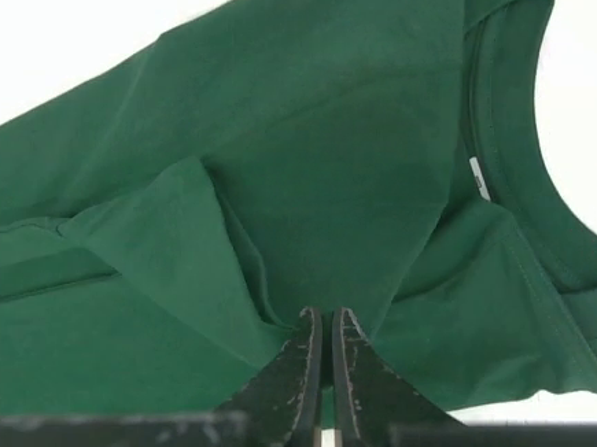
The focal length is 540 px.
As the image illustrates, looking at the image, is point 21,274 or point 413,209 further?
point 21,274

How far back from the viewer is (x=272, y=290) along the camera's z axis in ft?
1.000

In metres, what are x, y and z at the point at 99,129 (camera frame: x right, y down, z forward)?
(-0.124, -0.059, 0.344)

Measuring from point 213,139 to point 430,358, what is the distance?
0.173m

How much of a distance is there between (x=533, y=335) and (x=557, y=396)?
43mm

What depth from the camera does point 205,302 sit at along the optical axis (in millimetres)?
308

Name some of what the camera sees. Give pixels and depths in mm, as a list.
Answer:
- green t-shirt (303,128): 287 mm
- small white neck label (478,177): 267 mm

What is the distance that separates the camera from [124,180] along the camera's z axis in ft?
1.102

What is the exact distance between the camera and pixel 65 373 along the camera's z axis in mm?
386

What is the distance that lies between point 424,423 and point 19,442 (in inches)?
2.13

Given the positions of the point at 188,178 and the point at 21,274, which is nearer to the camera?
the point at 188,178

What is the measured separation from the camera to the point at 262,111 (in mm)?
292

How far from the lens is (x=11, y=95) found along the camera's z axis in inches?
14.99

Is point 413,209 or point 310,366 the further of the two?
point 413,209

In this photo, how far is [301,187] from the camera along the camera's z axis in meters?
0.297

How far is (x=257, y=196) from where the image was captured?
0.307 metres

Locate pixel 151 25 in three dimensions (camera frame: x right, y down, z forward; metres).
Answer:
(-0.091, -0.123, 0.342)

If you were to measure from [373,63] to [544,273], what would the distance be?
0.436ft
